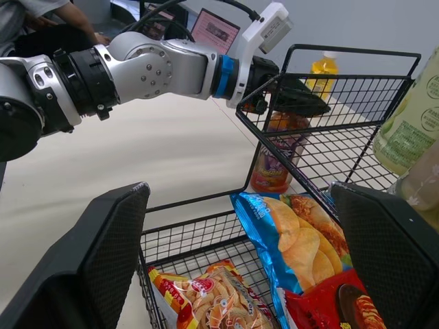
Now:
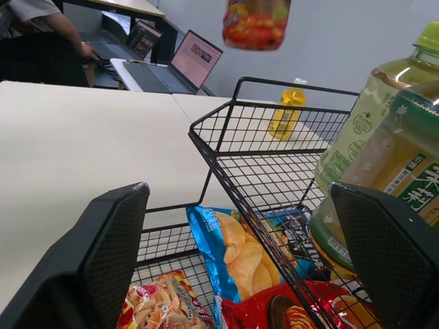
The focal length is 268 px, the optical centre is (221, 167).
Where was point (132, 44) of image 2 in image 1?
[145, 30]
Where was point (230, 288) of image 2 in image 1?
[289, 278]
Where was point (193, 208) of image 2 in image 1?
[238, 195]
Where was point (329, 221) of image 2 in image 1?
[415, 203]
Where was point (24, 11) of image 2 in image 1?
[36, 8]
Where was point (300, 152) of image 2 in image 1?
[351, 126]
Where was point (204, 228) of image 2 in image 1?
[253, 215]
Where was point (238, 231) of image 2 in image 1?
[290, 216]
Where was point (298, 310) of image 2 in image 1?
[367, 300]
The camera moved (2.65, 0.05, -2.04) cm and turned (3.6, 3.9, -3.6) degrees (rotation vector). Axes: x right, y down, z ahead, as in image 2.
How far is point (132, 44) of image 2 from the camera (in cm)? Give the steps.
Same point in image 1: (145, 30)
Lens distortion: small
Without the rotation = (145, 30) rotated by (-3.6, -3.9, 3.6) degrees = (136, 43)
Shift in x = 136 - 132 = 4 px, too small to triangulate
Depth by eye ~ 150.7 cm
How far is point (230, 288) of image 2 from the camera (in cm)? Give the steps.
Same point in image 1: (289, 278)
Lens distortion: small
Without the rotation = (289, 278) rotated by (-3.6, -3.9, 3.6) degrees = (264, 300)
Shift in x = 264 - 230 = 34 px
Pixels from centre = 264 - 221 = 43 px
Depth = (focal length * move right - pixels from centre * move ahead) / shift = (268 * 2.65 - 43 * (-2.04)) / 34 = (710.2 - (-87.72)) / 34 = 797.92 / 34 = 23.5 cm
